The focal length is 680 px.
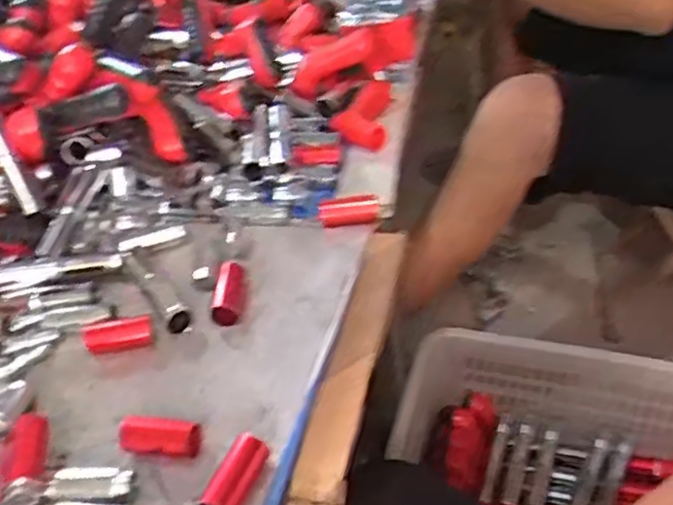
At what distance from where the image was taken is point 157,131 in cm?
80.5

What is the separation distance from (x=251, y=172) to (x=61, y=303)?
24.1 centimetres

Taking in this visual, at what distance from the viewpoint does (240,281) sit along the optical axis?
680mm

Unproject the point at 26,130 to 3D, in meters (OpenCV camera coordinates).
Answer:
(-0.330, -0.130, 0.730)

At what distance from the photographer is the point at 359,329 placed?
0.629 meters

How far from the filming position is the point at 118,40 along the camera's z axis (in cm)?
92.1

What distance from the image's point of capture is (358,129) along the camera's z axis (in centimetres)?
83.1

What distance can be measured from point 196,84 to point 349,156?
0.747 ft

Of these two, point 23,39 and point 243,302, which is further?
point 23,39

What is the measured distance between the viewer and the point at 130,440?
556mm

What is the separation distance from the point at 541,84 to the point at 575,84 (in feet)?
0.239

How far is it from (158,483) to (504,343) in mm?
563

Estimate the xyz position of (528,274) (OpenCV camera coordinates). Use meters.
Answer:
(0.422, 0.048, 1.507)

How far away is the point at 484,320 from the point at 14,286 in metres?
0.960

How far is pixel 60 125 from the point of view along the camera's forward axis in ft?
2.515

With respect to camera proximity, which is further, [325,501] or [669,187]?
[669,187]

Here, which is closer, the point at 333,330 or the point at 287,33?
the point at 333,330

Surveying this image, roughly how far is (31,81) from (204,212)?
9.27 inches

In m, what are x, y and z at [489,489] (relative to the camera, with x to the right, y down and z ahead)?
(0.216, 0.335, 0.966)

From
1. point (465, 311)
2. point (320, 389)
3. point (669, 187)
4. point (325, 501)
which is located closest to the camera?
point (325, 501)

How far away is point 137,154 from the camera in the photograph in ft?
2.543

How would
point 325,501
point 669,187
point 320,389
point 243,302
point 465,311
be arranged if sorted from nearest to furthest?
1. point 325,501
2. point 320,389
3. point 243,302
4. point 669,187
5. point 465,311

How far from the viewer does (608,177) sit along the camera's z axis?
1.029m
